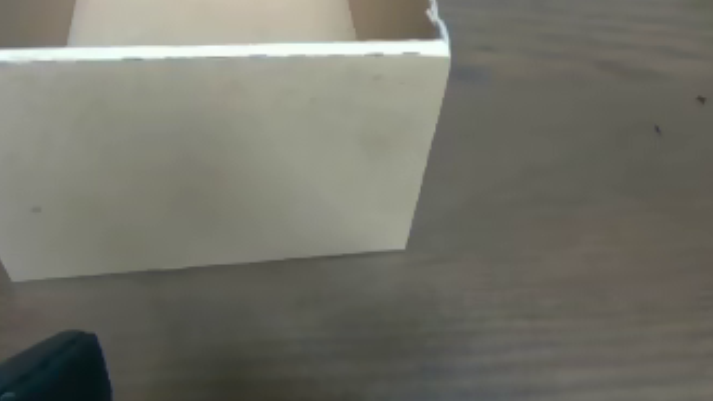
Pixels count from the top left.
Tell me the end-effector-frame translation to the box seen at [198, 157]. Left: 6.6 cm, down: 2.6 cm, forward: 10.8 cm.
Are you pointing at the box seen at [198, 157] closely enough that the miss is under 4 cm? No.
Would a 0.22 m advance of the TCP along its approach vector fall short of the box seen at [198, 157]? No.
